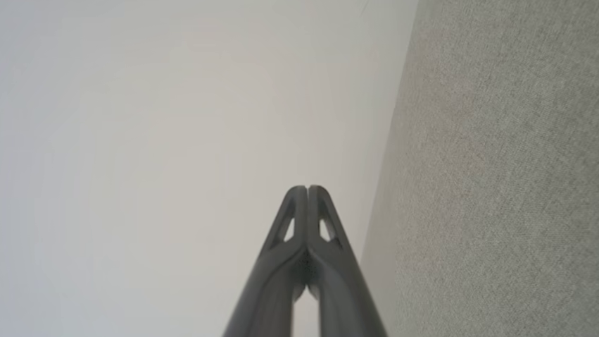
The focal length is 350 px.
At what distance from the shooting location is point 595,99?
0.136 m

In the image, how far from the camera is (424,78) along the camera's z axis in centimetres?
30.9

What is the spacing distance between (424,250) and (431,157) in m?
0.078

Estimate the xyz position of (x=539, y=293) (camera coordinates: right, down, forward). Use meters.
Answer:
(0.116, 0.060, 0.170)

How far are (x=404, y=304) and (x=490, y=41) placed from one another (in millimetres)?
249

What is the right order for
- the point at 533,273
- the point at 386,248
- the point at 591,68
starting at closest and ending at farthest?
the point at 591,68 < the point at 533,273 < the point at 386,248

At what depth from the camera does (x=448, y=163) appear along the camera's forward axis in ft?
0.837

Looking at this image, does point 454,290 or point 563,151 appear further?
point 454,290

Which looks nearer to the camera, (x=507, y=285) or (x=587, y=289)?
(x=587, y=289)

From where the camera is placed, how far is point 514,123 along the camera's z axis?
0.604 feet

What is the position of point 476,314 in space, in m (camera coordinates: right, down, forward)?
(0.110, 0.090, 0.222)

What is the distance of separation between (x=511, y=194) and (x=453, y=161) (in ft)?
0.206

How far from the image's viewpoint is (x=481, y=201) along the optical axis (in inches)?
8.42

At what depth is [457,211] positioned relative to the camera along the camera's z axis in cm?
24.1

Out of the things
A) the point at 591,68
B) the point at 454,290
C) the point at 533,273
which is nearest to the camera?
the point at 591,68

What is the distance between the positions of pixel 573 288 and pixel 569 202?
0.037m

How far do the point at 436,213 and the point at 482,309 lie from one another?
0.077 metres

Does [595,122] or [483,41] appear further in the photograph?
[483,41]

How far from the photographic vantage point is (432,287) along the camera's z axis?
0.281 meters

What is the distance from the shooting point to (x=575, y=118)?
0.478 feet

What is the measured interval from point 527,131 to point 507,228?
0.054 meters

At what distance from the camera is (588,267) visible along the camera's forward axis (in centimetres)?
14.4

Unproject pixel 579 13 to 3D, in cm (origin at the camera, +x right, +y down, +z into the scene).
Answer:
(12.2, -6.7, 14.1)
